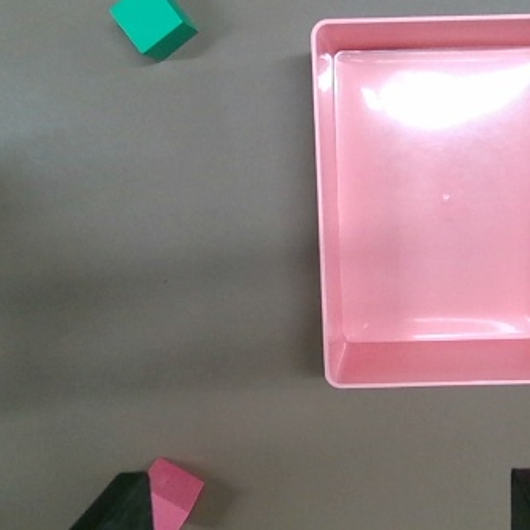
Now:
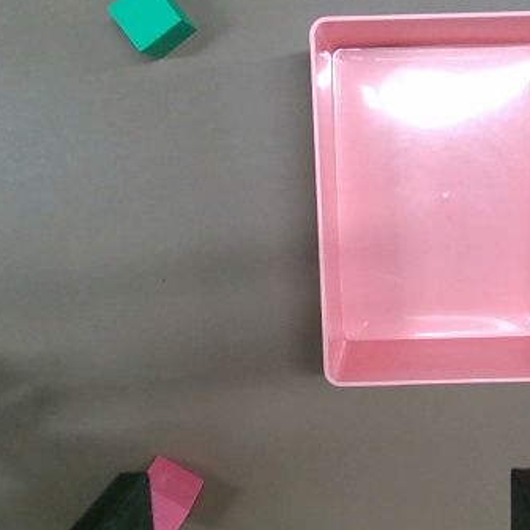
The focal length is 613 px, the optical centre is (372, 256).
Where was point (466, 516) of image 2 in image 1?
[466, 518]
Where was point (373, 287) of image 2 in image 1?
[373, 289]
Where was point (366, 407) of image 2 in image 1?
[367, 409]
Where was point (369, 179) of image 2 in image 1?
[370, 181]
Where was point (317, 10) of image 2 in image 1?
[319, 12]
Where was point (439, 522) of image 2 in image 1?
[439, 524]
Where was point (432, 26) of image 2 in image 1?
[434, 28]
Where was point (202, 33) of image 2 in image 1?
[204, 35]
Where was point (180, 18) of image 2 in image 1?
[182, 20]
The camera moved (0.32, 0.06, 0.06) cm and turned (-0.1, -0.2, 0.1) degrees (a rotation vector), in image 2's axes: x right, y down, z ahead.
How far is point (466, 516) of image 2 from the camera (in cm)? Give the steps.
Match in image 1: (466, 518)
Lens distortion: small
With the camera's turn undone = (466, 518) rotated by (0.1, 0.2, -0.1) degrees = (469, 517)
Shift in x = 469 - 466 = 3 px, too small to triangulate
Depth ≈ 69.4 cm
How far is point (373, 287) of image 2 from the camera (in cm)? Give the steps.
Match in image 1: (373, 289)
Lens distortion: small
With the camera's turn undone = (373, 289) rotated by (0.1, 0.2, -0.1) degrees = (375, 288)
Shift in x = 375 - 373 = 2 px, too small to triangulate
Depth ≈ 64.5 cm
